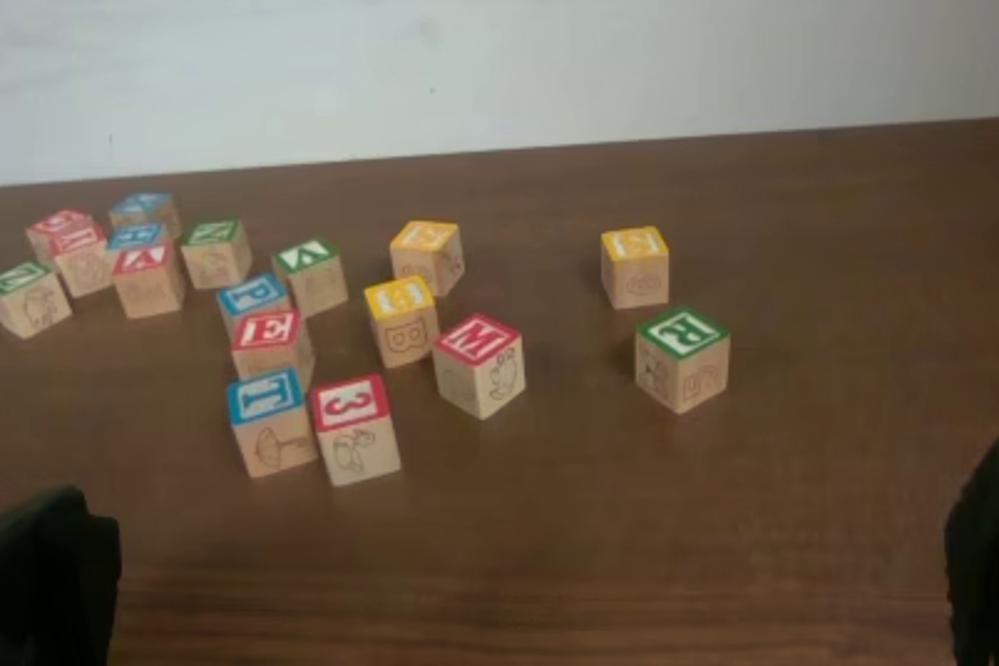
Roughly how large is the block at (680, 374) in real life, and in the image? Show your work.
Physical size ≈ 4.5 cm
Opposite edges: (677, 411), (686, 309)
Apparent size = √((686 − 677)² + (411 − 309)²) = 102 px
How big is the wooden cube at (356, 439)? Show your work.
Physical size ≈ 4.0 cm
Opposite edges: (344, 384), (365, 478)
Apparent size = √((365 − 344)² + (478 − 384)²) = 96 px
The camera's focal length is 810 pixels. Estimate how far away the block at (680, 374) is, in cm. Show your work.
Distance from the camera = focal length × physical size / apparent size = 810 × 4.5 / 102 = 35.7 cm
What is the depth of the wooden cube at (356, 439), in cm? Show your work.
Distance from the camera = focal length × physical size / apparent size = 810 × 4.0 / 96 = 33.8 cm
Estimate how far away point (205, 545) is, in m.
0.32
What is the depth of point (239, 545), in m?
0.31
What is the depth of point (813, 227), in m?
0.48
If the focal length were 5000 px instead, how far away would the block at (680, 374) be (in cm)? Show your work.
Distance from the camera = focal length × physical size / apparent size = 5000 × 4.5 / 102 = 220.6 cm
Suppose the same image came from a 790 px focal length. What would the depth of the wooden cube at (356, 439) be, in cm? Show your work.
Distance from the camera = focal length × physical size / apparent size = 790 × 4.0 / 96 = 32.9 cm
